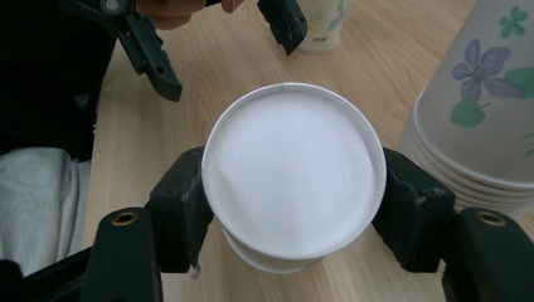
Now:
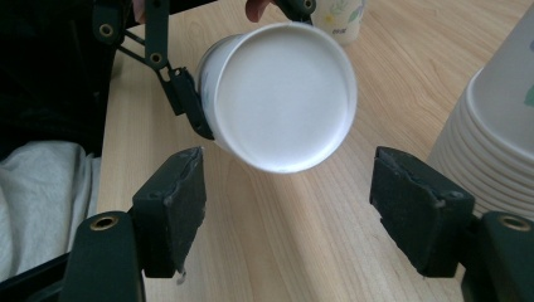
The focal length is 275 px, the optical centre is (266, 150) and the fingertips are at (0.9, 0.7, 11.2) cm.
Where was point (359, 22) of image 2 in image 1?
[339, 30]
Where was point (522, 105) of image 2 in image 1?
[448, 122]
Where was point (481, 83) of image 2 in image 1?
[423, 102]
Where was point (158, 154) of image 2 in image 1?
[145, 157]
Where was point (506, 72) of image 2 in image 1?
[438, 94]
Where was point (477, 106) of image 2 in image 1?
[420, 121]
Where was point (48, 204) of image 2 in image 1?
[37, 205]
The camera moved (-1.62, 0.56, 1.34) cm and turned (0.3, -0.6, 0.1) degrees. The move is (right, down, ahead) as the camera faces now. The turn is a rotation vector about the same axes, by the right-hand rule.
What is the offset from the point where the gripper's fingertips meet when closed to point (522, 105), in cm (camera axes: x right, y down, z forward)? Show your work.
In image 1: (448, 122)
Lens distortion: small
Corrected for the turn = (448, 122) rotated by (-0.3, 0.6, -0.1) degrees = (452, 123)
Disparity in x = 452 - 522 = -70 px
Pixels from centre = 452 - 266 = 186 px
Depth = (focal length * move right - pixels from centre * move ahead) / disparity = (275 * (-1.62) - 186 * 1.34) / (-70) = (-445.5 - 249.24) / (-70) = -694.74 / (-70) = 9.9 cm
Right of the camera = (x - centre x) * depth / focal length = (522 - 266) * 9.9 / 275 = 9.2 cm
Down from the camera = (y - centre y) * depth / focal length = (105 - 150) * 9.9 / 275 = -1.6 cm
Offset = (right, down, depth) - fingertips = (9.2, -1.6, 9.9) - (0.9, 0.7, 11.2) = (8.3, -2.3, -1.3) cm
Would closing now pinch that exact spot? no
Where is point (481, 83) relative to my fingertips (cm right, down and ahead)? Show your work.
In image 1: (423, 102)
Lens distortion: small
Corrected for the turn = (423, 102) rotated by (-0.3, 0.6, -0.1) degrees = (427, 103)
Disparity in x = 427 - 481 = -54 px
Pixels from centre = 427 - 266 = 161 px
Depth = (focal length * move right - pixels from centre * move ahead) / disparity = (275 * (-1.62) - 161 * 1.34) / (-54) = (-445.5 - 215.74) / (-54) = -661.24 / (-54) = 12.2 cm
Right of the camera: about 9.7 cm
Down from the camera: about -3.0 cm
Offset = (right, down, depth) - fingertips = (9.7, -3.0, 12.2) - (0.9, 0.7, 11.2) = (8.8, -3.7, 1.0) cm
Would closing now pinch that exact spot? no
